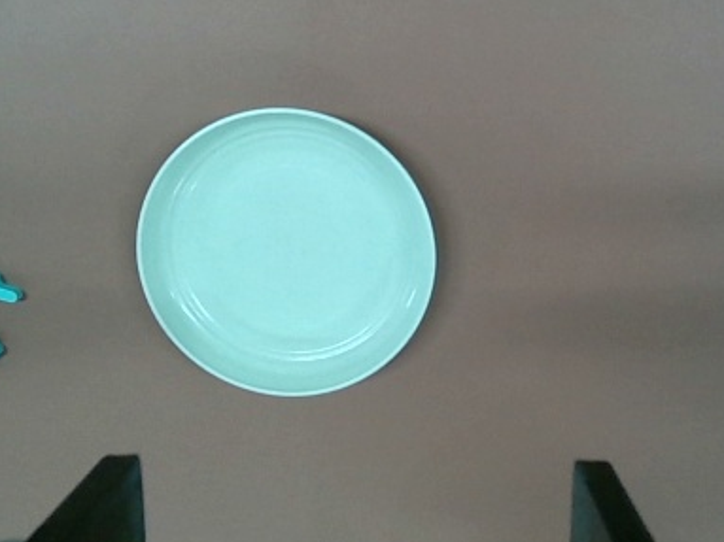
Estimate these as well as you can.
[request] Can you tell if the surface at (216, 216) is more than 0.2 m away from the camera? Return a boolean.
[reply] true
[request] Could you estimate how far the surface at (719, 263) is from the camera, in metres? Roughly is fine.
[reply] 0.49 m
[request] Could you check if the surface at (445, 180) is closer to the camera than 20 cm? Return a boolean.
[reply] false
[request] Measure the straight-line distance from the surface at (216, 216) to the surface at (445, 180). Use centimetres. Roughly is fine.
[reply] 16 cm
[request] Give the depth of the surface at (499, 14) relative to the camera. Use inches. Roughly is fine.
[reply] 18 in
